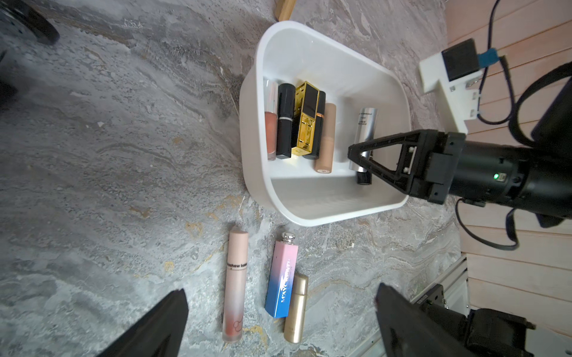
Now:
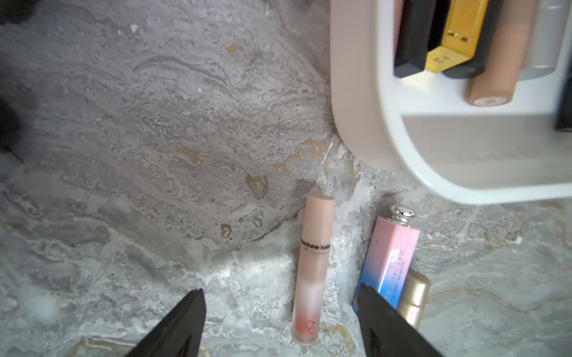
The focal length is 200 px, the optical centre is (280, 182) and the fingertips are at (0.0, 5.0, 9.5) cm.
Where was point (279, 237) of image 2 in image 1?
[211, 265]
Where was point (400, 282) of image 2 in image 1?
[291, 281]
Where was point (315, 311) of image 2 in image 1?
[239, 313]
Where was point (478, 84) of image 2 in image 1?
[317, 163]
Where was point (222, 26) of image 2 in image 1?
[170, 126]
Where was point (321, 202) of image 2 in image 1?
[239, 235]
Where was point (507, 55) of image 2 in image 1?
[326, 150]
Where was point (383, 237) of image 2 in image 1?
[279, 253]
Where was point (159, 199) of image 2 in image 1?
[111, 248]
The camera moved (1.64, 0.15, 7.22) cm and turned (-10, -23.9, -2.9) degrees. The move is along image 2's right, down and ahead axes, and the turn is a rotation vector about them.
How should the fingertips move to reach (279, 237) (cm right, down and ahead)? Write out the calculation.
Match in image 1: (211, 265)
Lens distortion: small
With the camera's turn undone = (211, 265) rotated by (10, 23.9, 2.9) degrees = (296, 222)
Shift in x = 296 - 279 = 17 px
Pixels from centre = 296 - 280 = 16 px
Depth = (focal length * move right - pixels from centre * move ahead) / shift = (200 * 1.64 - 16 * 7.22) / 17 = (328 - 115.52) / 17 = 212.48 / 17 = 12.5 cm
Right of the camera ≈ -0.1 cm
Down from the camera ≈ 3.2 cm
Offset = (right, down, depth) - fingertips = (-0.1, 3.2, 12.5) - (0.0, 5.0, 9.5) = (-0.1, -1.8, 3.0) cm
Between the fingers? no
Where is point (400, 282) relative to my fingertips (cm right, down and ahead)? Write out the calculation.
Match in image 1: (291, 281)
Lens distortion: small, but non-square pixels can throw off triangulation
Depth by eye ≈ 13.1 cm
Right of the camera ≈ 7.8 cm
Down from the camera ≈ 6.1 cm
Offset = (right, down, depth) - fingertips = (7.8, 6.1, 13.1) - (0.0, 5.0, 9.5) = (7.8, 1.1, 3.6) cm
Between the fingers? no
